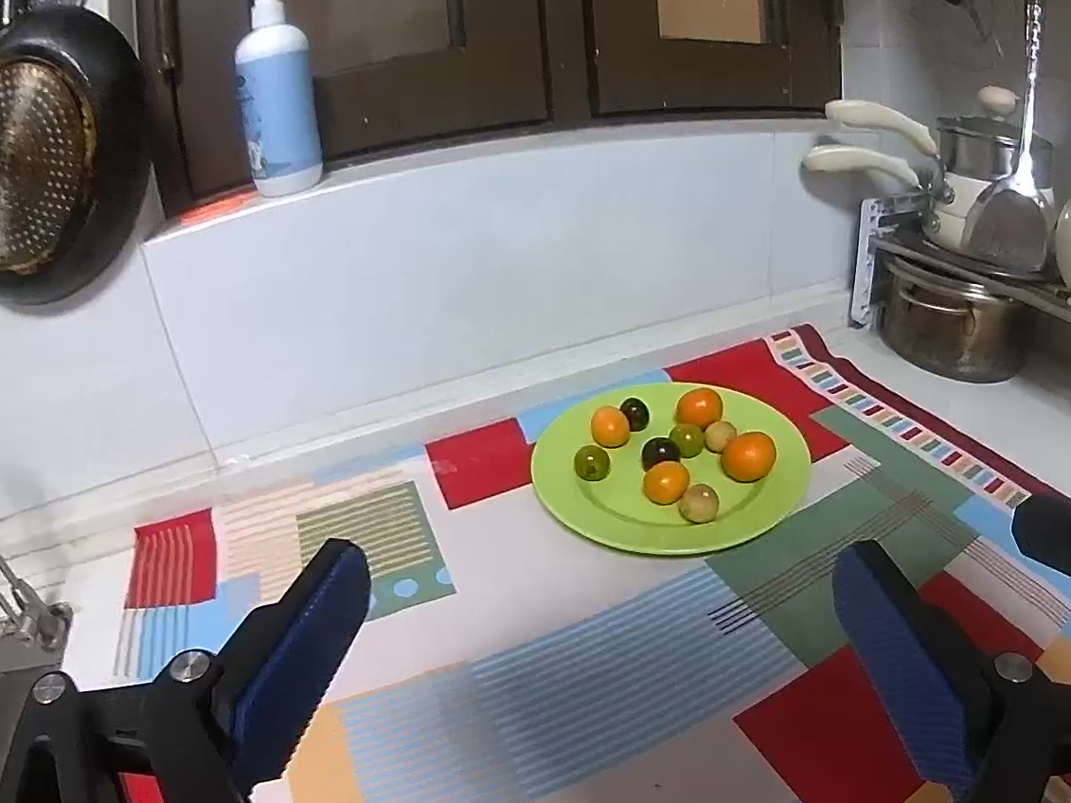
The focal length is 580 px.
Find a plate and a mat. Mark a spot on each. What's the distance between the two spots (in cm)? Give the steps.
Plate: at (758, 525), depth: about 37.9 cm
Mat: at (512, 732), depth: about 27.1 cm
Offset across the image: about 18.1 cm
Depth offset = 37.9 - 27.1 = 10.8 cm
Straight-line distance = sqrt(offset across the image^2 + depth offset^2) = sqrt(18.1^2 + 10.8^2) = 21.1 cm
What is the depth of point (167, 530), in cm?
39.0
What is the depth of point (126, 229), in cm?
31.2
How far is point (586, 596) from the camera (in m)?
0.36
